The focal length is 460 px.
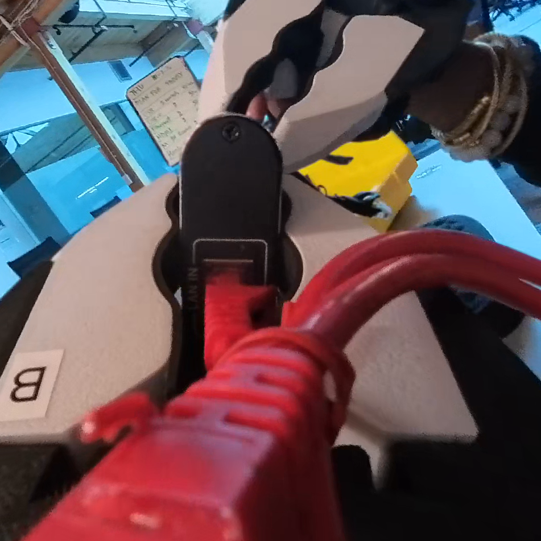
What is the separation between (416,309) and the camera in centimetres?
8.5

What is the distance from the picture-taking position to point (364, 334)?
8.1 cm

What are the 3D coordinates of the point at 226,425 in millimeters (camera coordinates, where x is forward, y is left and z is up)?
(57, 6, -18)

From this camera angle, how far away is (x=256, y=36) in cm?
16.2

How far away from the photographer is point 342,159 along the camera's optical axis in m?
0.596

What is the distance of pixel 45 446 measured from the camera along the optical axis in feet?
0.205

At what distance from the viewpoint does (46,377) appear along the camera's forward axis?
0.070 metres

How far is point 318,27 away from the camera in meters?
0.178

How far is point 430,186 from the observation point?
574 mm

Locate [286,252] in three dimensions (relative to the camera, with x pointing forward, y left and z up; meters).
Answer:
(0.103, -0.003, 0.005)

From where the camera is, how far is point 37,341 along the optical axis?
0.246ft
